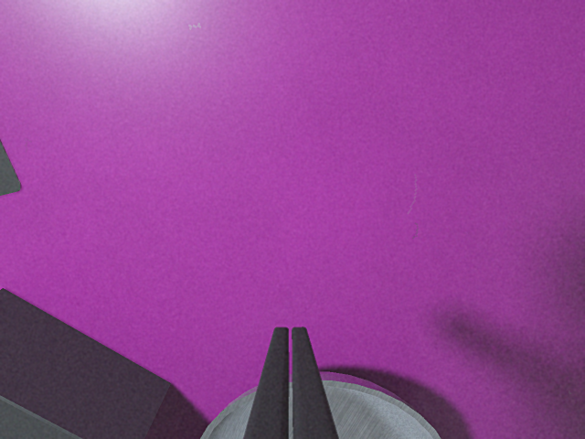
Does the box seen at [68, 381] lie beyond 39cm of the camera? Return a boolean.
False

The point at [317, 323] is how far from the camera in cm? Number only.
19.8

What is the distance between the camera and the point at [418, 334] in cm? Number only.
19.7

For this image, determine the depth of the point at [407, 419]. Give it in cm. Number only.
19.4

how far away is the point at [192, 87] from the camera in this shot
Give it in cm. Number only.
16.5

